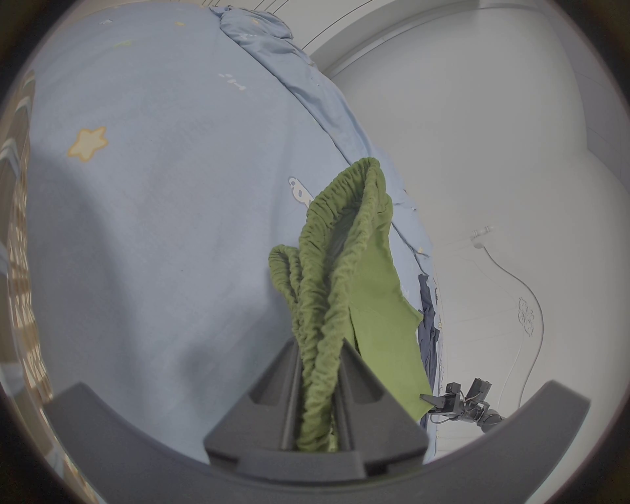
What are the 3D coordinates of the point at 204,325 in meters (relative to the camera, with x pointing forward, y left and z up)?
(0.095, 0.073, -0.049)

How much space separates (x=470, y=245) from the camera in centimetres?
97.3

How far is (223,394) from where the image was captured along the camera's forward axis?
8.5 cm

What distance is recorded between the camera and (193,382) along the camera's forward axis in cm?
7.6

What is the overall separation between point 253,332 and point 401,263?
499 millimetres

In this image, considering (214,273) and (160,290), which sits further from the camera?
(214,273)

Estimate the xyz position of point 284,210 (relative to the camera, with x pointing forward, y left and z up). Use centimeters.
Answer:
(18.6, 3.3, 4.6)

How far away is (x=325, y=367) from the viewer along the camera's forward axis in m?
0.063

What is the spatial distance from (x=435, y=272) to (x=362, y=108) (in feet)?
4.414

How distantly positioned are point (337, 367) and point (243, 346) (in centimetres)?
8.0

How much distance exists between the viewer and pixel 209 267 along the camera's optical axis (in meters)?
0.110

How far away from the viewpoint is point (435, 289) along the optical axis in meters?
0.992

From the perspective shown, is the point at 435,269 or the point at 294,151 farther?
the point at 435,269

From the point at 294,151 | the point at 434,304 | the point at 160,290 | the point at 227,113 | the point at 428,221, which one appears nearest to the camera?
the point at 160,290

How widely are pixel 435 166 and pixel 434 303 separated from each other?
111.3 cm

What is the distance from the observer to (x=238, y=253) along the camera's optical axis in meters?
0.131

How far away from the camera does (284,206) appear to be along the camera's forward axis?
188 mm

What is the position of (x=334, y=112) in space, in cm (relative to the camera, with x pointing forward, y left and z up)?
(37.7, -5.4, 37.7)

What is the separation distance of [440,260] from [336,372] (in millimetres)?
1411

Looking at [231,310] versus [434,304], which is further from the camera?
[434,304]

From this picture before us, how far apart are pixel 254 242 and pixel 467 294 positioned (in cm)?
126.7

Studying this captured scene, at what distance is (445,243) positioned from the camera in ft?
3.757

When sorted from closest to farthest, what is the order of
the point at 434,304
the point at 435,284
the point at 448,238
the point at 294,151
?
the point at 294,151
the point at 434,304
the point at 435,284
the point at 448,238
